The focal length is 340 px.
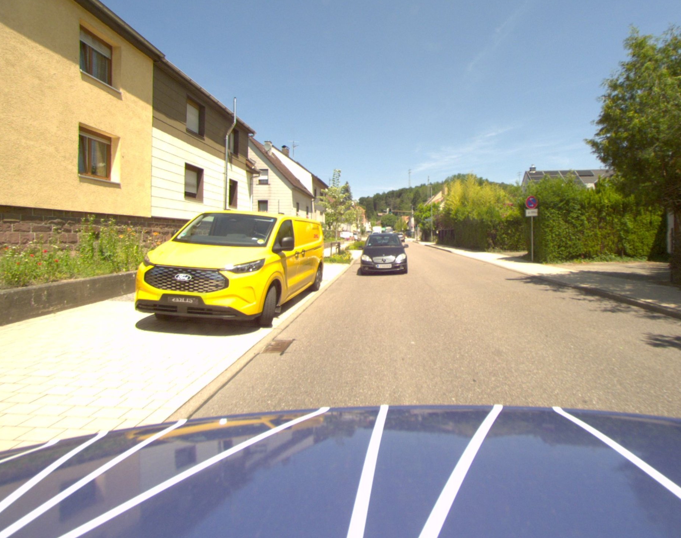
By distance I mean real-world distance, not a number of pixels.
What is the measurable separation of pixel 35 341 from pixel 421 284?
8.57 m

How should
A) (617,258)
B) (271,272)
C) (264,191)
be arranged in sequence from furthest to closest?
(264,191)
(617,258)
(271,272)

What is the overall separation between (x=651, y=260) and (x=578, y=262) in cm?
291

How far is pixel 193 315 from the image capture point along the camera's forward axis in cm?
510

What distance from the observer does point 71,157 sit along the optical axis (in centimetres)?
961

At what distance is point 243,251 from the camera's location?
234 inches

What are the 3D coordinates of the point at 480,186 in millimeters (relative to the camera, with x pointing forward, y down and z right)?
(30306, -7938, 13564)

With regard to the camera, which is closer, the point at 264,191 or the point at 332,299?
the point at 332,299

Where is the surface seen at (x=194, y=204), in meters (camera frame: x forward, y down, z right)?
(15.27, -2.82, -6.14)

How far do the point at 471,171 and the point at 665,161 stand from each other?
76.3ft

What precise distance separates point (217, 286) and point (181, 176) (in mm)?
11008

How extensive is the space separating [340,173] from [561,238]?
1113 centimetres

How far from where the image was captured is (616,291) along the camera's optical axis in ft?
24.7

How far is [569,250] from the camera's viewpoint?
12970 mm

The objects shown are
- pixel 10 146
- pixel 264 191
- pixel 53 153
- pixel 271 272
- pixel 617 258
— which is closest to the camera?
pixel 271 272

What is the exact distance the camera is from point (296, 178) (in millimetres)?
37152

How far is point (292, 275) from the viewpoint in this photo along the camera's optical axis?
6.85 meters

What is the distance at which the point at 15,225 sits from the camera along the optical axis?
8.61 meters

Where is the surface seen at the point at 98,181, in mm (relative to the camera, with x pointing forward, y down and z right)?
(10940, -2660, -7104)

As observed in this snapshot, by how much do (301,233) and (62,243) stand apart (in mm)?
6530

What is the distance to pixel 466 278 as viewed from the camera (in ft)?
37.6

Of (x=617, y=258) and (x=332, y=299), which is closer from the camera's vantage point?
(x=332, y=299)
